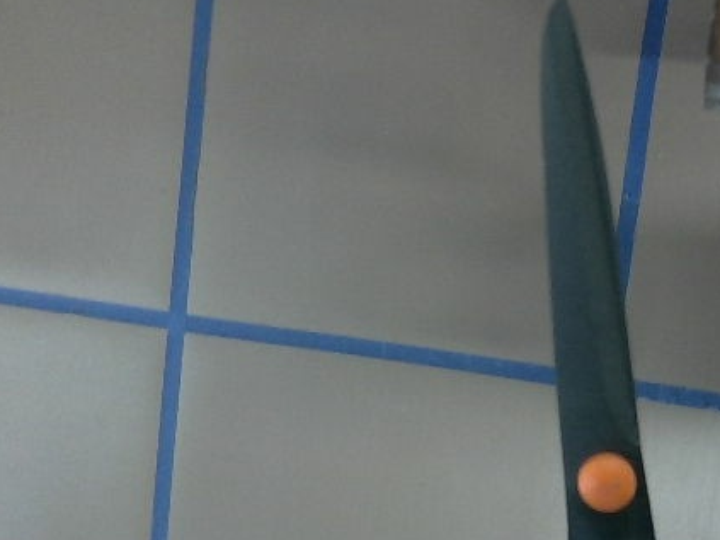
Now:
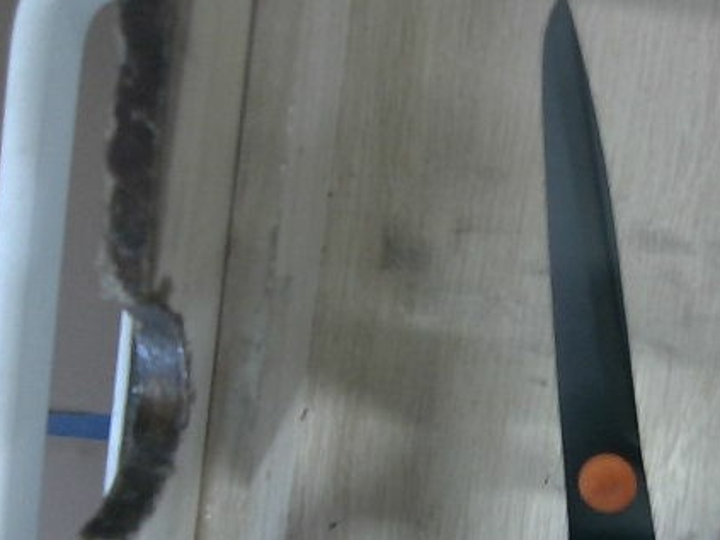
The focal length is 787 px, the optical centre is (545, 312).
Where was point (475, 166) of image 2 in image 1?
out of view
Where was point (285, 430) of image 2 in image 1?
out of view
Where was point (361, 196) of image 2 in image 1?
out of view
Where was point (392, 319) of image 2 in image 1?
out of view
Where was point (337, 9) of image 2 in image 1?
out of view
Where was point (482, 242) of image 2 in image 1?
out of view
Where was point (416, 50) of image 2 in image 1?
out of view
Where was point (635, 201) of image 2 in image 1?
out of view
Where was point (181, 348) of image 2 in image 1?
out of view
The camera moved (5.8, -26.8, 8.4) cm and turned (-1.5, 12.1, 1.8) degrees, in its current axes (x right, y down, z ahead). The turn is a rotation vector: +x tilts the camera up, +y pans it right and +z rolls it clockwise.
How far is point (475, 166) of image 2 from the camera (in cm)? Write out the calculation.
Same point in image 1: out of view, so can't triangulate
Estimated depth ≈ 19.4 cm
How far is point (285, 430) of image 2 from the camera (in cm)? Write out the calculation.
Same point in image 1: out of view, so can't triangulate
Estimated depth ≈ 18.5 cm
